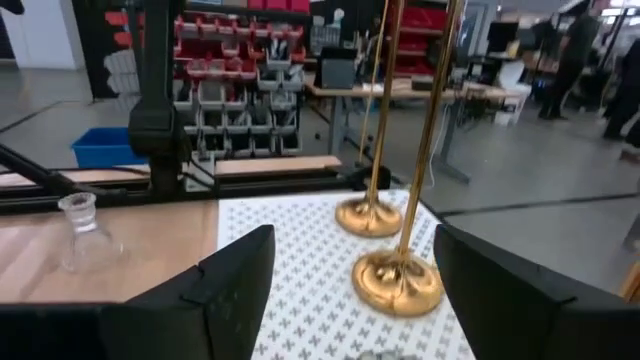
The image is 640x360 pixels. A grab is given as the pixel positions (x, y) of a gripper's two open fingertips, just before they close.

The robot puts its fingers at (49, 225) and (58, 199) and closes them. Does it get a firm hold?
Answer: No

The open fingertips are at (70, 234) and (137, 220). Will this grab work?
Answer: No

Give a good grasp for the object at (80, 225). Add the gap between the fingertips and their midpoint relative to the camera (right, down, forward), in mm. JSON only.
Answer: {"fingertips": [[57, 221], [108, 214]], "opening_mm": 57, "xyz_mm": [-317, 48, 424]}

